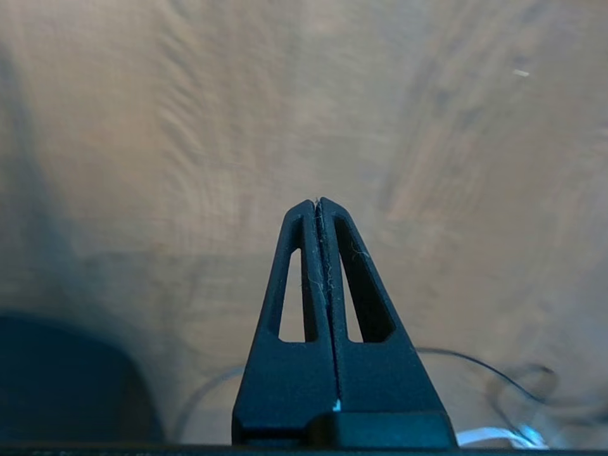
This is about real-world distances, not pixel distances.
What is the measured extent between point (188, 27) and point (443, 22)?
0.237 metres

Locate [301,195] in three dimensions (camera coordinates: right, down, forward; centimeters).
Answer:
(-0.5, -3.7, 46.5)

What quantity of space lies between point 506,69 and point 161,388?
612 mm

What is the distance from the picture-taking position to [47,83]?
0.359 m

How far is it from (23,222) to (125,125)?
0.541 ft

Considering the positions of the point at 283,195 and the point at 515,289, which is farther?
the point at 515,289

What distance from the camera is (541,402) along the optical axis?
80.5 centimetres

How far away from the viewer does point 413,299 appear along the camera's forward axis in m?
0.588

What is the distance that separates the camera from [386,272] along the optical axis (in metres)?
0.550

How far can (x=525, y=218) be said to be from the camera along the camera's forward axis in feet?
1.801

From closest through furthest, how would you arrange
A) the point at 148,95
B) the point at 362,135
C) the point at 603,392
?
the point at 148,95 < the point at 362,135 < the point at 603,392

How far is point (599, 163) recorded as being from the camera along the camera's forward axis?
1.714 ft

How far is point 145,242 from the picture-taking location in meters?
0.465

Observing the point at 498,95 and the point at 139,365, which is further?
the point at 139,365

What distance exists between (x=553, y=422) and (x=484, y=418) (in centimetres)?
17.0

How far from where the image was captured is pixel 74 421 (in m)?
0.367

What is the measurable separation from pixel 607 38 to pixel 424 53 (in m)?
0.198

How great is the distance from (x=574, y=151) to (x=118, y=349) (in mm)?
617

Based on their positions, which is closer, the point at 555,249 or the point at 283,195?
the point at 283,195

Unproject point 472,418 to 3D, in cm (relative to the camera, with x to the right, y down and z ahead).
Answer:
(32.2, 36.7, 79.6)

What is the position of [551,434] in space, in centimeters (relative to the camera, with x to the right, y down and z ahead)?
(51.5, 43.3, 87.4)

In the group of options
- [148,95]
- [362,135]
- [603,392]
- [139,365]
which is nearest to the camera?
[148,95]

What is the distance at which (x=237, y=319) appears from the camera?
0.552 metres
